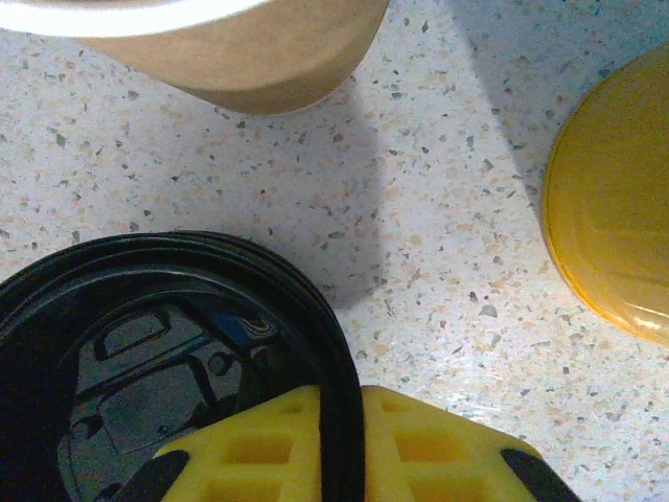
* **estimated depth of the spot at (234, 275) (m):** 0.09
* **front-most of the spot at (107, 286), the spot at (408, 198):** spot at (107, 286)
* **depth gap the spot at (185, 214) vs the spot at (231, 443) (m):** 0.06
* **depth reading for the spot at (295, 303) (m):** 0.08
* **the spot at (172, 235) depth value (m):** 0.09
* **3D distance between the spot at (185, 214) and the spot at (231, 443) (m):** 0.08
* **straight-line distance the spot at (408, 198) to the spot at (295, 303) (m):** 0.06
